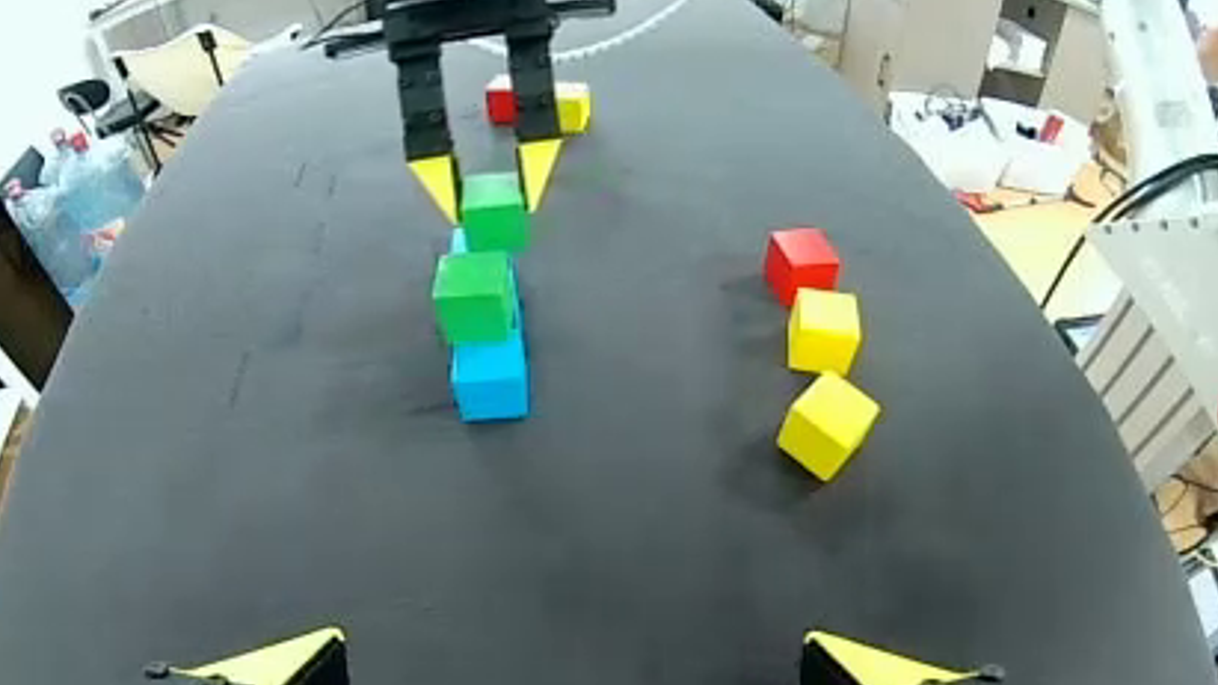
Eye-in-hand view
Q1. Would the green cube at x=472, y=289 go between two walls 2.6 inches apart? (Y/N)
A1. Y

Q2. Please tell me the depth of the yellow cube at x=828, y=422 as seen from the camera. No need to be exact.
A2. ~10 inches

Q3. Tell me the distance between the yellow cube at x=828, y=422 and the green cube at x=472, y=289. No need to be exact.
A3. ~6 inches

